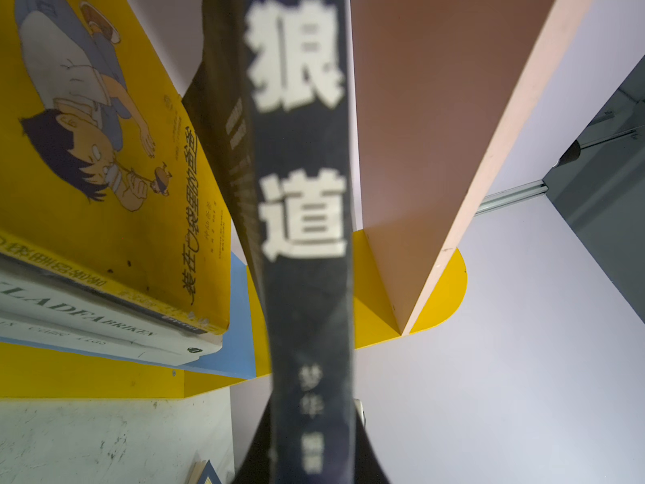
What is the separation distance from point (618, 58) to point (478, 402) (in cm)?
66.6

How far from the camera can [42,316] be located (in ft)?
0.449

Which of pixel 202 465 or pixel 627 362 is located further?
pixel 627 362

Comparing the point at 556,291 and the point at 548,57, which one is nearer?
the point at 548,57

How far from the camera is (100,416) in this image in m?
0.324

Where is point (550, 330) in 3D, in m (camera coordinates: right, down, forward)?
(0.526, 0.190, 0.647)

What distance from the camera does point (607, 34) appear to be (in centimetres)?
44.2

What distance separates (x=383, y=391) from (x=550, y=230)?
59.0cm

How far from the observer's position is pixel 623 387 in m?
0.587

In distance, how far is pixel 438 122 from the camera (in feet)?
0.479

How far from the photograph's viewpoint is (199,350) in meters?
0.237

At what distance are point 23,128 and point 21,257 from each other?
0.138ft

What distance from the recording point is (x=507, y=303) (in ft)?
2.249

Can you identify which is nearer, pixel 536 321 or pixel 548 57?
pixel 548 57

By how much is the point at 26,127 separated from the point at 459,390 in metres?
0.765

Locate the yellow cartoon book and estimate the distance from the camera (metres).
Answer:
(58,189), 0.098 metres

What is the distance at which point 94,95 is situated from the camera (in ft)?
0.402

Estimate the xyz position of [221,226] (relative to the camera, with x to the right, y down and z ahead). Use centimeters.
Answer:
(-8.9, -1.3, 23.5)
